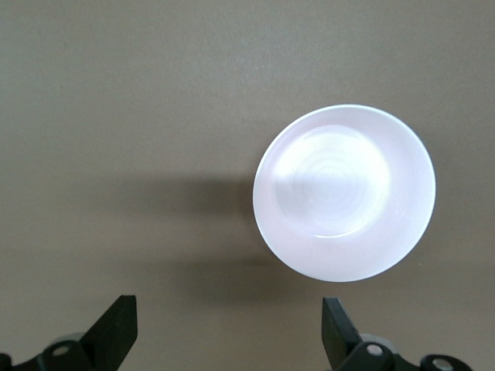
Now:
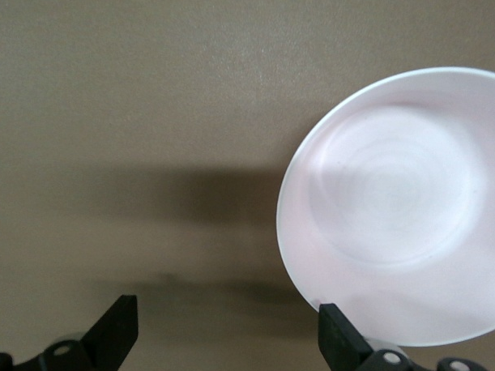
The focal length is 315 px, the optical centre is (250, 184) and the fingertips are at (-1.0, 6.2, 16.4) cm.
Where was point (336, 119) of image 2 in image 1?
[288, 139]
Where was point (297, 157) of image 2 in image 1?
[262, 165]
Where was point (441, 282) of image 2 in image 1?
[368, 243]
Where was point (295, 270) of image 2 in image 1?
[275, 245]
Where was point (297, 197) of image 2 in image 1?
[266, 193]
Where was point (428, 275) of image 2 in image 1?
[361, 240]
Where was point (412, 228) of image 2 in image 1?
[348, 209]
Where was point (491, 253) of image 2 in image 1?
[396, 222]
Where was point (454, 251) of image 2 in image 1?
[376, 222]
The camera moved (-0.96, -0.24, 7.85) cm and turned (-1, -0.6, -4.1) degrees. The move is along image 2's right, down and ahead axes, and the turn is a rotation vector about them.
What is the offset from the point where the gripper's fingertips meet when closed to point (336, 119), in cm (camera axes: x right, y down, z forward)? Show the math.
Match in image 1: (288, 139)
Lens distortion: small
With the camera's turn undone = (288, 139) rotated by (1, 0.6, 4.1) degrees = (295, 136)
Parallax in x = 295 - 336 = -41 px
Pixels from centre = 295 - 250 = 45 px
Depth = (focal length × move right - pixels from centre × move ahead) / parallax = (315 × (-0.96) - 45 × 7.85) / (-41) = (-302.4 - 353.25) / (-41) = -655.65 / (-41) = 16.0 cm
Right of the camera = (x - centre x) × depth / focal length = (336 - 250) × 16.0 / 315 = 4.4 cm
Down from the camera = (y - centre y) × depth / focal length = (119 - 184) × 16.0 / 315 = -3.3 cm
Offset = (right, down, depth) - fingertips = (4.4, -3.3, 16.0) - (-1.0, 6.2, 16.4) = (5.4, -9.5, -0.4) cm
Is that point where the fingertips would close? no
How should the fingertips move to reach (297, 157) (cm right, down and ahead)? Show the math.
Match in image 1: (262, 165)
Lens distortion: small
With the camera's turn undone = (262, 165) rotated by (1, 0.6, 4.1) degrees = (267, 160)
Parallax in x = 267 - 297 = -30 px
Pixels from centre = 267 - 250 = 17 px
Depth = (focal length × move right - pixels from centre × move ahead) / parallax = (315 × (-0.96) - 17 × 7.85) / (-30) = (-302.4 - 133.45) / (-30) = -435.85 / (-30) = 14.5 cm
Right of the camera = (x - centre x) × depth / focal length = (297 - 250) × 14.5 / 315 = 2.2 cm
Down from the camera = (y - centre y) × depth / focal length = (157 - 184) × 14.5 / 315 = -1.2 cm
Offset = (right, down, depth) - fingertips = (2.2, -1.2, 14.5) - (-1.0, 6.2, 16.4) = (3.2, -7.4, -1.9) cm
Is that point where the fingertips would close? no
